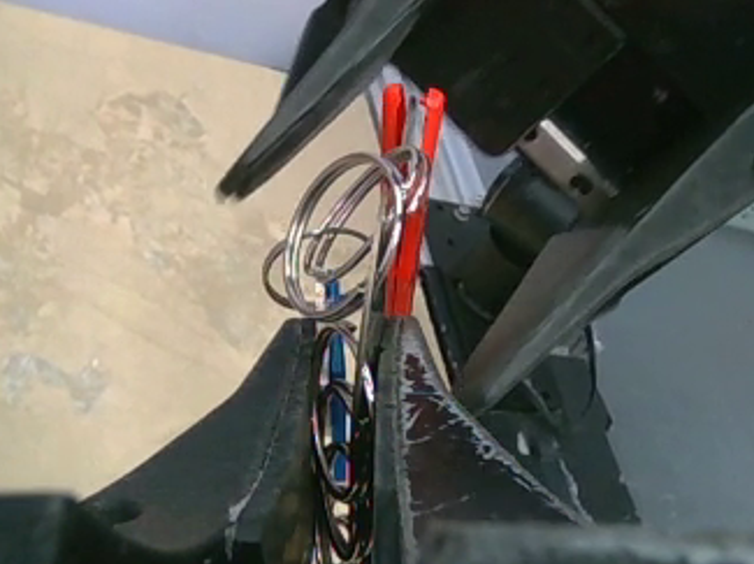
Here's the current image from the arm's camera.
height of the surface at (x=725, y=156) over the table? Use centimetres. It's 37.3 centimetres up.
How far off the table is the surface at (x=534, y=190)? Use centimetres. It's 12.7 centimetres up.
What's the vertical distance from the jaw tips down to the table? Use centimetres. The drop is 33.8 centimetres.
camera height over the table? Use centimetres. The camera is at 44.4 centimetres.
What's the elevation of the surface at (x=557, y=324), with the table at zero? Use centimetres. Its height is 34.0 centimetres.
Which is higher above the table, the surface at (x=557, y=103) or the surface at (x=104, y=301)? It's the surface at (x=557, y=103).
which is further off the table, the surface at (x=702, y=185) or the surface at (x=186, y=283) The surface at (x=702, y=185) is higher.
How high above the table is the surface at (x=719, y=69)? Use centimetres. Its height is 37.9 centimetres.
